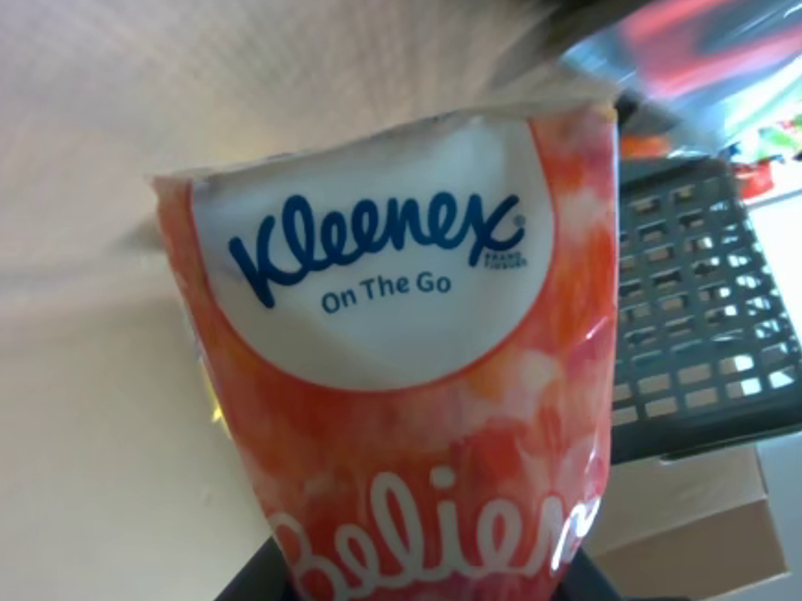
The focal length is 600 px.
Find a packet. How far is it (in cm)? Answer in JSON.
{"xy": [395, 262], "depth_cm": 6.4}
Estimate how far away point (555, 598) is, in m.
0.065
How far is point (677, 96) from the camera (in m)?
0.140
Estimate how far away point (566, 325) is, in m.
0.069
